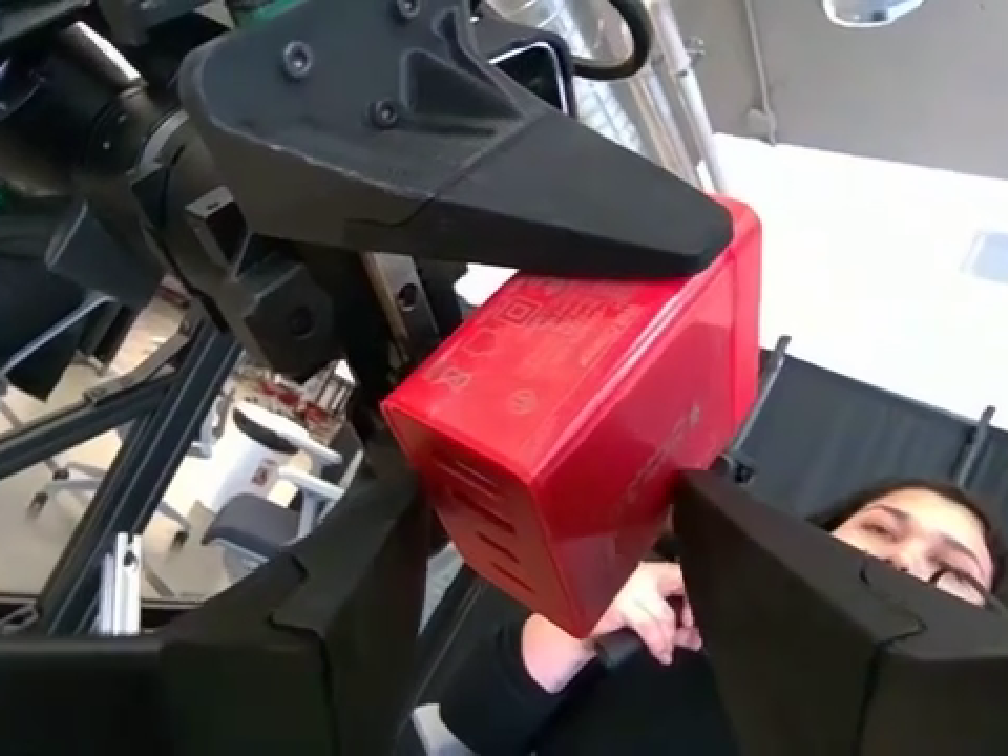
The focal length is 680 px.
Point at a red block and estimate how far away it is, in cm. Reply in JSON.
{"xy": [580, 395], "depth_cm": 8.4}
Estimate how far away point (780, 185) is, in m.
2.84
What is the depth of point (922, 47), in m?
2.22
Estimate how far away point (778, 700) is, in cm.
7.3
